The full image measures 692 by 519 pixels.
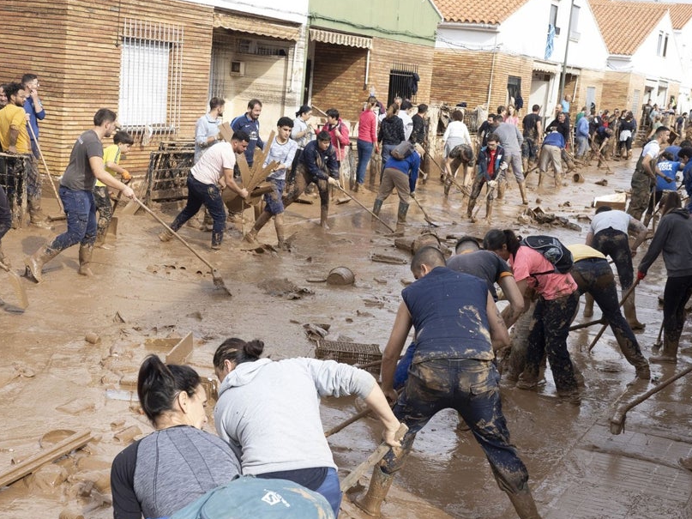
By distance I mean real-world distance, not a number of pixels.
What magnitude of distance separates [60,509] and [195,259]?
6.40m

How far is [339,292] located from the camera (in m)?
10.7

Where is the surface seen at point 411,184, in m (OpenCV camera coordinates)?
(1.08, -1.26, 15.56)

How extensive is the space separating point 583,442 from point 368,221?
8711 mm

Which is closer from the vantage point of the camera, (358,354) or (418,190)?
(358,354)

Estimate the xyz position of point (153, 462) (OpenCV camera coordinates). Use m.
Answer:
(-0.66, 0.69, 3.17)

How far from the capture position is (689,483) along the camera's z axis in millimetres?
6436

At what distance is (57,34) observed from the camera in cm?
1262

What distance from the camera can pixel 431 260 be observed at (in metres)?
5.53

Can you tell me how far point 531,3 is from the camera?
96.7 feet

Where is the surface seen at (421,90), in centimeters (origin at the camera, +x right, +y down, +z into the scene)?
(191, -427, 2369)

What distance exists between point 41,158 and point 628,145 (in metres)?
25.6

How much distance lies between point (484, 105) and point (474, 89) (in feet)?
3.63

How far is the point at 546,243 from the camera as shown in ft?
24.7

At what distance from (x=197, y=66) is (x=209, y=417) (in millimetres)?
9773

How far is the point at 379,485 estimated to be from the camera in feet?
18.0

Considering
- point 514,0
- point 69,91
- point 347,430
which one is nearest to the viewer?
point 347,430

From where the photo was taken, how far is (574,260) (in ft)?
26.9

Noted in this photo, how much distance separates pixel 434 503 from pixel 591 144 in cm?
2635

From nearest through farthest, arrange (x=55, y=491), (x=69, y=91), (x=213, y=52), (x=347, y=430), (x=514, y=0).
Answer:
(x=55, y=491) < (x=347, y=430) < (x=69, y=91) < (x=213, y=52) < (x=514, y=0)

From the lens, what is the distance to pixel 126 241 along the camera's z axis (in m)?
11.7

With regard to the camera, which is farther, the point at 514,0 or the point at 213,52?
the point at 514,0

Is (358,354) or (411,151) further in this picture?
(411,151)
